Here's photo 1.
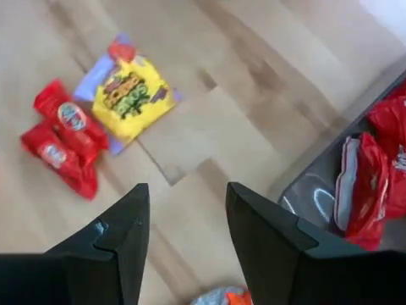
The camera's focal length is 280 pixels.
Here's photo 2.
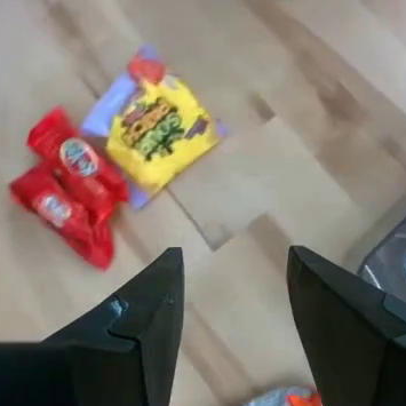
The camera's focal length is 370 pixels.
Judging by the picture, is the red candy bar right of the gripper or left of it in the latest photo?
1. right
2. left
2
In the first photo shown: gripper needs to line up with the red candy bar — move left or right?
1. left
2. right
1
